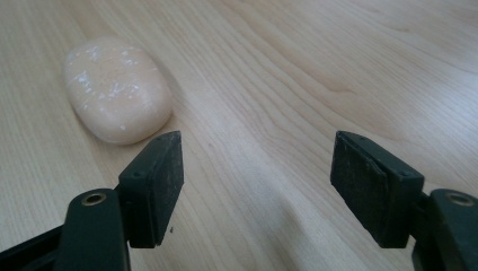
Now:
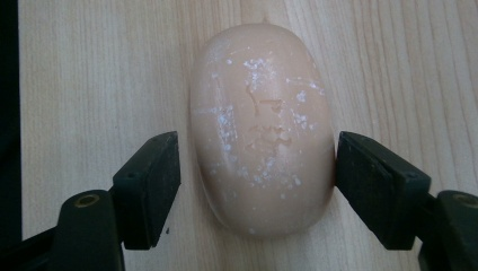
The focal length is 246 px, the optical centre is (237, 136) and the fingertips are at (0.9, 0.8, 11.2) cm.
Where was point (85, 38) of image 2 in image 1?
out of view
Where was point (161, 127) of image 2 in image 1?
[55, 120]
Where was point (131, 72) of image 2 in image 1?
[24, 102]
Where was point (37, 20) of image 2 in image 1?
out of view
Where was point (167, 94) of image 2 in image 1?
[54, 102]
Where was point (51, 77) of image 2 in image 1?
out of view
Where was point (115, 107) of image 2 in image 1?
[15, 125]
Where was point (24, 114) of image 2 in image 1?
out of view
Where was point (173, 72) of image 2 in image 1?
[55, 90]
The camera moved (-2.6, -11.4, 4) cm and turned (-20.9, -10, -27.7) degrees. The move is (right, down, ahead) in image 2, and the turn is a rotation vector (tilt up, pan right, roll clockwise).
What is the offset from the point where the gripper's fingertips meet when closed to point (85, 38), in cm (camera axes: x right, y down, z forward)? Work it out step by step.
In image 1: out of view, so can't triangulate
Estimated depth ≈ 12.5 cm
Right of the camera ≈ -7.9 cm
Down from the camera ≈ -5.0 cm
From the fingertips = (right, down, depth) - fingertips = (-7.9, -5.0, 12.5) - (0.9, 0.8, 11.2) = (-8.8, -5.8, 1.3) cm
Between the fingers? no
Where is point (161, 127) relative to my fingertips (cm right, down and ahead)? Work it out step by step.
In image 1: (55, 120)
Lens distortion: small
With the camera's turn undone = (55, 120) rotated by (20.9, 10, 27.7) degrees = (142, -47)
Shift in y = -47 - 127 = -174 px
Pixels from centre = -47 - 136 = -183 px
Depth = (focal length · move down - pixels from centre · move ahead) / shift = (246 · (-11.4) - (-183) · 4) / (-174) = (-2804.4 - (-732)) / (-174) = -2072.4 / (-174) = 11.9 cm
Right of the camera = (x - centre x) · depth / focal length = (161 - 237) · 11.9 / 246 = -3.7 cm
Down from the camera = (y - centre y) · depth / focal length = (127 - 136) · 11.9 / 246 = -0.4 cm
From the fingertips = (right, down, depth) - fingertips = (-3.7, -0.4, 11.9) - (0.9, 0.8, 11.2) = (-4.6, -1.2, 0.7) cm
Between the fingers? maybe
